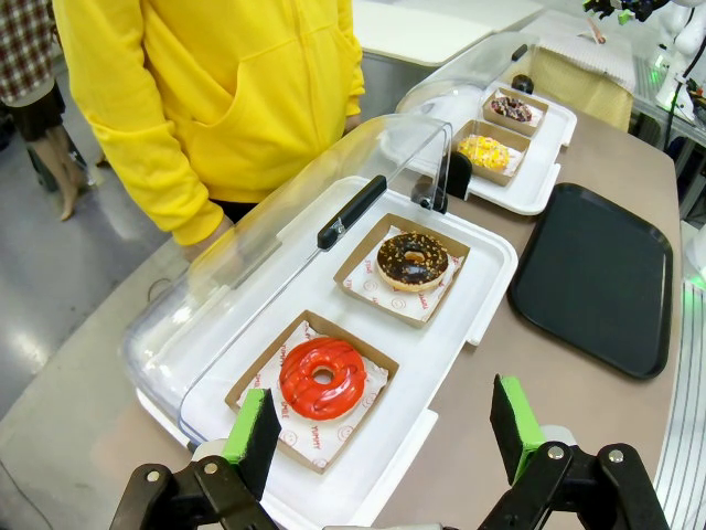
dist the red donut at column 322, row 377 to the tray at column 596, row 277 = 43 centimetres
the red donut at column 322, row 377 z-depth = 41 centimetres
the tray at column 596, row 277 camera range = 53 centimetres
